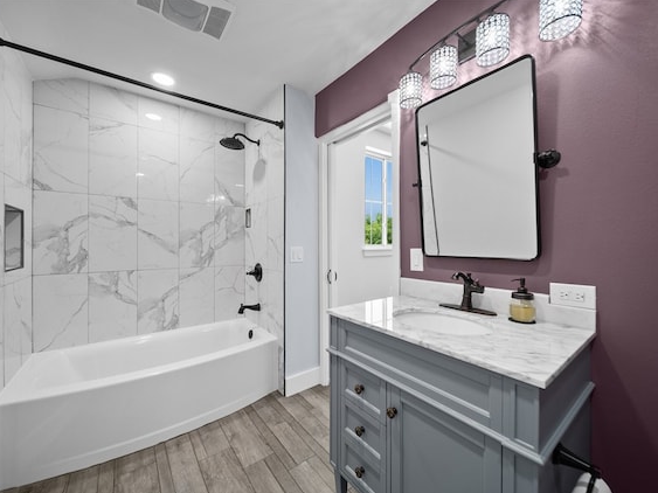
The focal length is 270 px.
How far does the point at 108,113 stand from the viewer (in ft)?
7.48

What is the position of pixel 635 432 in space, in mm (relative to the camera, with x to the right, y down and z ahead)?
(1036, 630, 923)

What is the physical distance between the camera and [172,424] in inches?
69.6

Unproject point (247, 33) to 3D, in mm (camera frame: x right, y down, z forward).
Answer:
(-499, -1303, 1674)

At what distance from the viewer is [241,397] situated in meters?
2.08

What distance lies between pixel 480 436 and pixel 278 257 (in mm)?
1822

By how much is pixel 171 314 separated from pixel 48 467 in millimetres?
1230

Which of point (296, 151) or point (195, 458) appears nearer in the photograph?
point (195, 458)

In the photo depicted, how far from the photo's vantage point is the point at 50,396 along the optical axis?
1.47 m

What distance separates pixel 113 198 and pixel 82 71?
0.93 m

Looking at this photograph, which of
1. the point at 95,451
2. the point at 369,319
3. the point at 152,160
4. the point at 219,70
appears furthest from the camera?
the point at 152,160

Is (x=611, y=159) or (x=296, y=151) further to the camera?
(x=296, y=151)

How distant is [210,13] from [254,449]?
2512 millimetres

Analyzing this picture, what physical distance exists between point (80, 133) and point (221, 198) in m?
1.14

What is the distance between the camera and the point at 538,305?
1116mm

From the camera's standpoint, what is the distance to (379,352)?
107 centimetres

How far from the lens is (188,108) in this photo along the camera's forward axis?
261cm

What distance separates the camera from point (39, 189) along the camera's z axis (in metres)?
2.02

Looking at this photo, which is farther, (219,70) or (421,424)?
(219,70)

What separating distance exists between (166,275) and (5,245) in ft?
3.42

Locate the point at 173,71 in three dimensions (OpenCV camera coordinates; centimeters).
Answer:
(-115, -130, 204)

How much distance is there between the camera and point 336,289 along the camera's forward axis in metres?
2.43

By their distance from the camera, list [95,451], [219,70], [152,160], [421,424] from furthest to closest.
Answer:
[152,160], [219,70], [95,451], [421,424]
